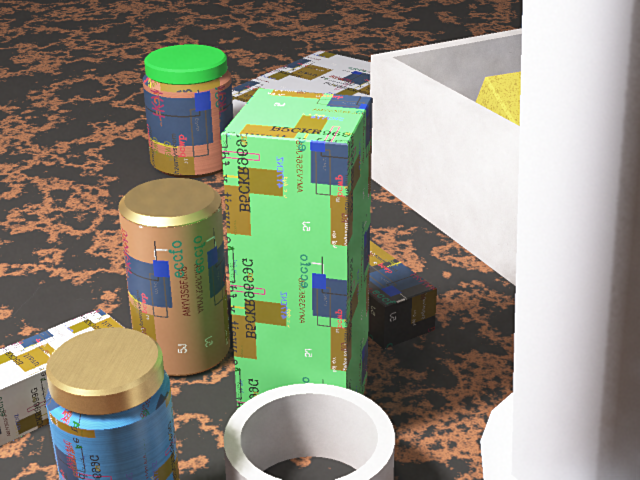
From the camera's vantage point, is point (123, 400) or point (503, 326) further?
point (503, 326)

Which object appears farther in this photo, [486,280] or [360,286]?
[486,280]

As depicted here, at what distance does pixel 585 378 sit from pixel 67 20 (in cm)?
120.4

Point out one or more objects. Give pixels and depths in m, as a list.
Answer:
- box (299, 239): 0.550 m

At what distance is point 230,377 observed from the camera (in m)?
0.68

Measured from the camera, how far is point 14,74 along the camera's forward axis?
1220 millimetres

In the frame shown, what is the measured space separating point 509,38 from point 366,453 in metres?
0.51

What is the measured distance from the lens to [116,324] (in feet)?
2.17

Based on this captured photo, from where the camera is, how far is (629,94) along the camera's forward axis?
12.17 inches

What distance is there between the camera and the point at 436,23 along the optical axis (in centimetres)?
139.4

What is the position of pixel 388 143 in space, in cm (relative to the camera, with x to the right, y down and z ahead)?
(6.2, -8.8, 90.9)

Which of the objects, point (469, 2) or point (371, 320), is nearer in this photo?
point (371, 320)

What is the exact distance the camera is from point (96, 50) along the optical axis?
1.30 metres

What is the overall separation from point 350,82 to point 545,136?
2.853 feet

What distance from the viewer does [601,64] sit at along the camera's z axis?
30.8 cm

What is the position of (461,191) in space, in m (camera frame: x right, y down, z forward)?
(0.116, -0.040, 0.819)

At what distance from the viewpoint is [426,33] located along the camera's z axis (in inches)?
53.31

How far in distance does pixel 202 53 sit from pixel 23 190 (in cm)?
21.1
